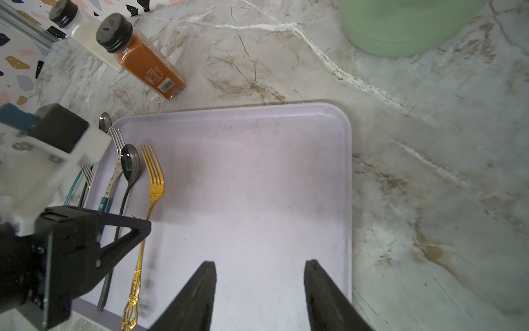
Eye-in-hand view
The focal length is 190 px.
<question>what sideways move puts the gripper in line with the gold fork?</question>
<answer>Left: 6.3 inches.</answer>
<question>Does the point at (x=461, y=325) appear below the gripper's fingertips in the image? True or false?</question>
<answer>True.</answer>
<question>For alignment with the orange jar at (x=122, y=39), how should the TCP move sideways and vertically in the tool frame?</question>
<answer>Left: 6.6 inches and up: 4.5 inches.</answer>
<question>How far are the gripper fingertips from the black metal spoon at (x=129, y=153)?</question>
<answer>10.6 inches.</answer>
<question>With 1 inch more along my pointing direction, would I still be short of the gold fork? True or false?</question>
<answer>True.</answer>
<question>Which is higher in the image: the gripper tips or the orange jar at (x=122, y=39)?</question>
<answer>The orange jar at (x=122, y=39).</answer>
